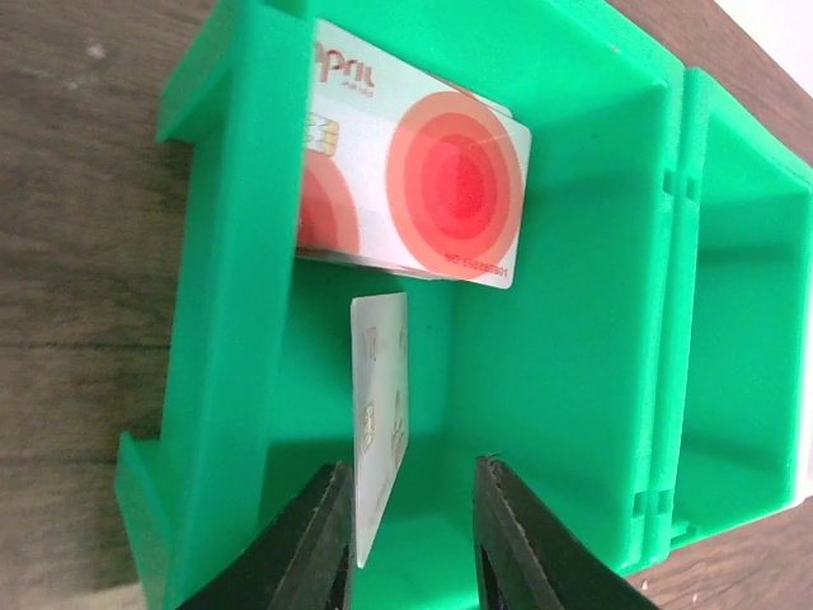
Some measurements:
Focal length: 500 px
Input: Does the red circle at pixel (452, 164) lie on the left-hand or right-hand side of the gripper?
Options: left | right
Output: right
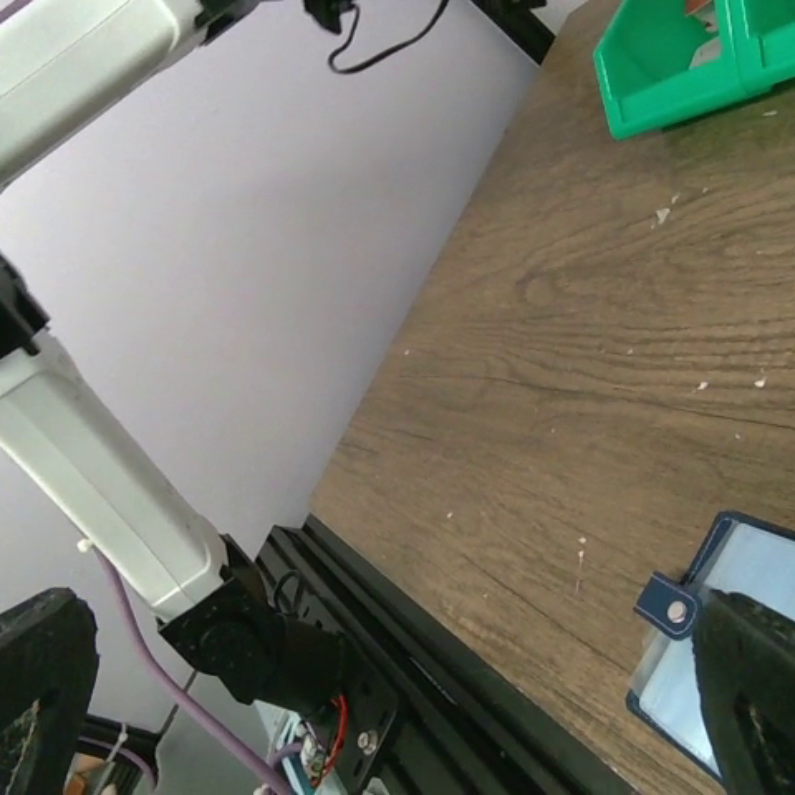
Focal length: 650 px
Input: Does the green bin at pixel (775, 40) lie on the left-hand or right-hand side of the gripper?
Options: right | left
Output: right
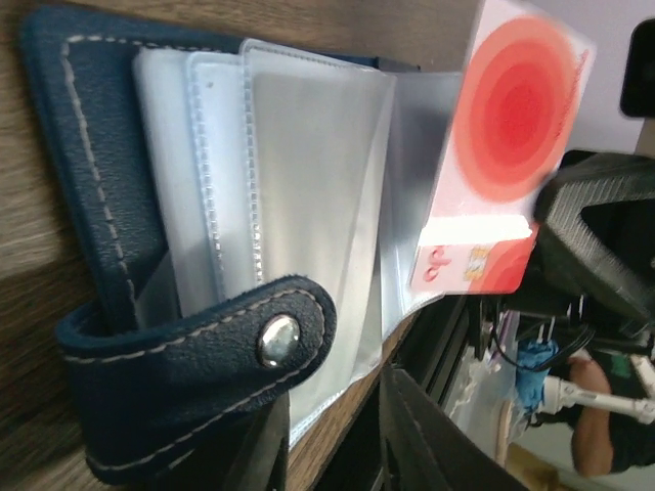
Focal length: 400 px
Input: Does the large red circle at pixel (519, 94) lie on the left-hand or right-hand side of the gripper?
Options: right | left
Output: right
